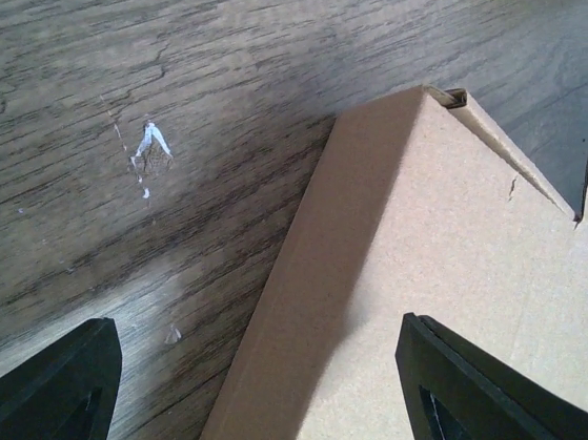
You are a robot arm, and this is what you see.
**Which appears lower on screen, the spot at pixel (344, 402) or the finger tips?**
The spot at pixel (344, 402).

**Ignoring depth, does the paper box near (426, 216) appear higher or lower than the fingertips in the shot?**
Higher.

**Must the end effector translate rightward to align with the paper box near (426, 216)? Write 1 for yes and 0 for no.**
1

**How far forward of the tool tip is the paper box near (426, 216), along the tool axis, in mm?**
29 millimetres.

